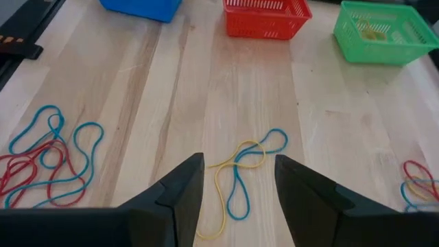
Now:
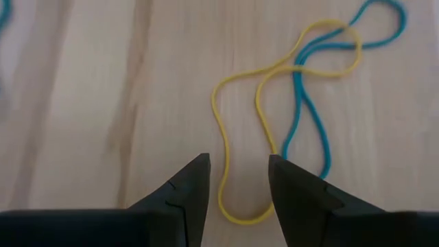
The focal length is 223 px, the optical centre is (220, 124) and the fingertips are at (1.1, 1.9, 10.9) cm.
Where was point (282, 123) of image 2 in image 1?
[227, 190]
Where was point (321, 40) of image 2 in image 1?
[247, 149]
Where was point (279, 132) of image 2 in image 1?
[225, 194]
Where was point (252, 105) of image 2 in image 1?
[213, 181]
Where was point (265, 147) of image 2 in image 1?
[218, 201]
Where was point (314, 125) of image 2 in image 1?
[242, 190]
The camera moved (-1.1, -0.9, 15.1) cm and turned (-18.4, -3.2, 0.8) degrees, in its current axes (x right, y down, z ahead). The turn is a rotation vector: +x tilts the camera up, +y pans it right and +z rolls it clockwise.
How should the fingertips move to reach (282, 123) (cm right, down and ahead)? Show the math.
Same point in image 1: (227, 190)
Lens distortion: small
Without the rotation = (227, 190) rotated by (18.4, 3.2, -0.8) degrees = (239, 116)
Disparity in x = 239 − 282 = -43 px
Pixels from centre = 239 − 220 = 19 px
Depth = (focal length × move right − pixels from centre × move ahead) / disparity = (223 × (-1.1) − 19 × 15.1) / (-43) = (-245.3 − 286.9) / (-43) = -532.2 / (-43) = 12.4 cm
Right of the camera = (x − centre x) × depth / focal length = (282 − 220) × 12.4 / 223 = 3.4 cm
Down from the camera = (y − centre y) × depth / focal length = (123 − 124) × 12.4 / 223 = -0.1 cm
From the fingertips = (right, down, depth) − fingertips = (3.4, -0.1, 12.4) − (1.1, 1.9, 10.9) = (2.3, -2.0, 1.5) cm
If I closed now, would that point be between the fingertips? no
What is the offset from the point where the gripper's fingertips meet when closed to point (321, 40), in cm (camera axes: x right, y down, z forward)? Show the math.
Same point in image 1: (247, 149)
Lens distortion: small
Without the rotation = (247, 149) rotated by (18.4, 3.2, -0.8) degrees = (260, 76)
Disparity in x = 260 − 321 = -61 px
Pixels from centre = 260 − 220 = 40 px
Depth = (focal length × move right − pixels from centre × move ahead) / disparity = (223 × (-1.1) − 40 × 15.1) / (-61) = (-245.3 − 604) / (-61) = -849.3 / (-61) = 13.9 cm
Right of the camera = (x − centre x) × depth / focal length = (321 − 220) × 13.9 / 223 = 6.3 cm
Down from the camera = (y − centre y) × depth / focal length = (40 − 124) × 13.9 / 223 = -5.2 cm
From the fingertips = (right, down, depth) − fingertips = (6.3, -5.2, 13.9) − (1.1, 1.9, 10.9) = (5.2, -7.1, 3.0) cm
If I closed now, would that point be between the fingertips? no
